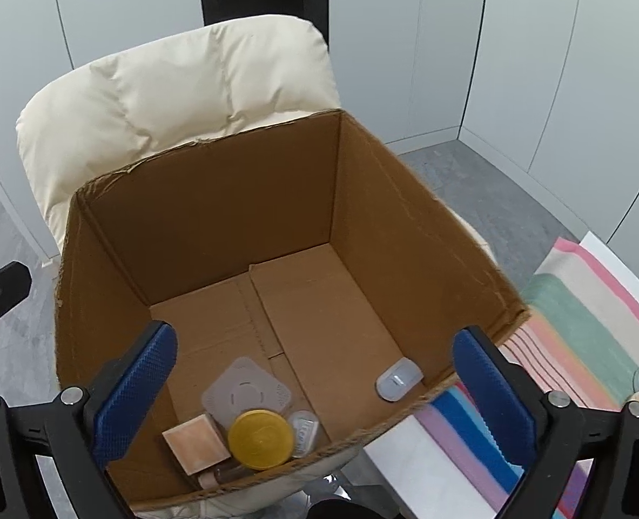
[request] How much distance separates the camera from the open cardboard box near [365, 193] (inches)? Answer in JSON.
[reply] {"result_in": 14.0}
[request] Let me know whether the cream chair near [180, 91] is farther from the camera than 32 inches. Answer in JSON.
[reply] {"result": false}
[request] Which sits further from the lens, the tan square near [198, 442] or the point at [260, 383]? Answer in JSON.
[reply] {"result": "point at [260, 383]"}
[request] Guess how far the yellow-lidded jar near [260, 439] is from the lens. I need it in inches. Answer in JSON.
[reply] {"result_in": 9.9}
